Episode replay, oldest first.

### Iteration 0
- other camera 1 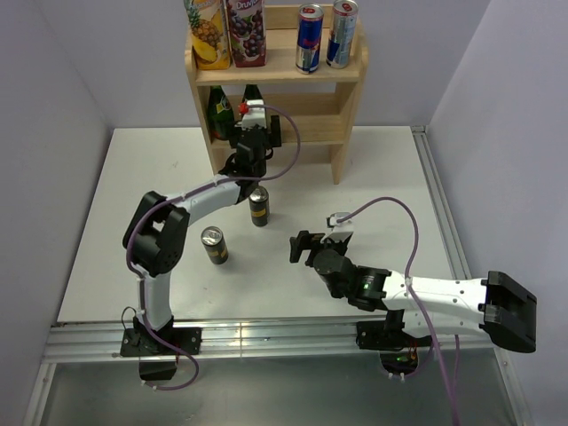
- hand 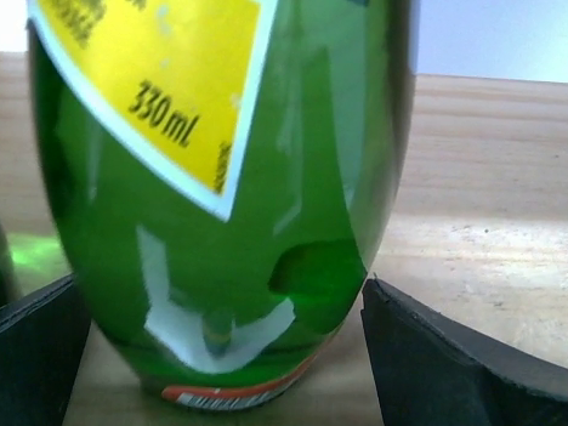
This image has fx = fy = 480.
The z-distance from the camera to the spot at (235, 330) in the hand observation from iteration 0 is 3.6 inches.
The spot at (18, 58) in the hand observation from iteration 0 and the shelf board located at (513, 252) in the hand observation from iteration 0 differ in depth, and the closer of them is the shelf board located at (513, 252) in the hand observation from iteration 0.

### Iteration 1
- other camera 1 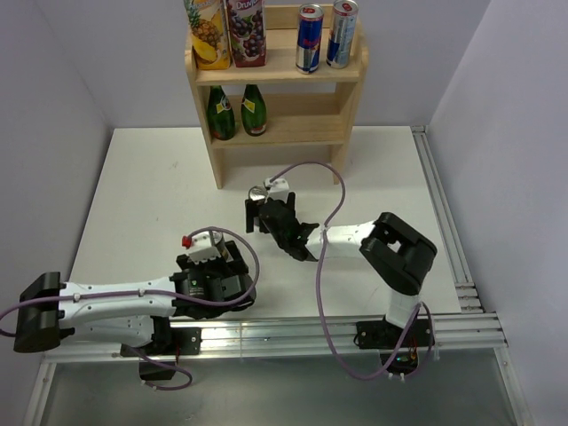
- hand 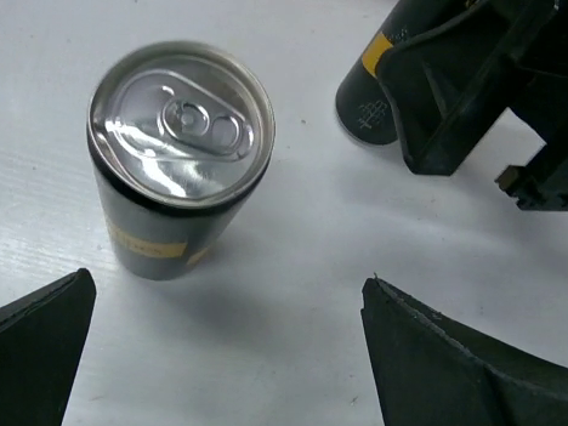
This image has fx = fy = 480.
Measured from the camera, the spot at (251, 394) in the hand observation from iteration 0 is 4.4 inches away.
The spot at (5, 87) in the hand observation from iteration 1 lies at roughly 10.8 inches from the camera.
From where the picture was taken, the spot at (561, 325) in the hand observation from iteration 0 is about 6.4 inches away.
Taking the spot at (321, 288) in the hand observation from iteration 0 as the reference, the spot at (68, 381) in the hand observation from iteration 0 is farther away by 1.3 inches.
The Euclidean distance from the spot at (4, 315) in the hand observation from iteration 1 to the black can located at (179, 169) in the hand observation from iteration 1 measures 2.3 inches.
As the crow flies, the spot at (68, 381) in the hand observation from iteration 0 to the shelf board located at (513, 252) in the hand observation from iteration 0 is 6.2 inches.
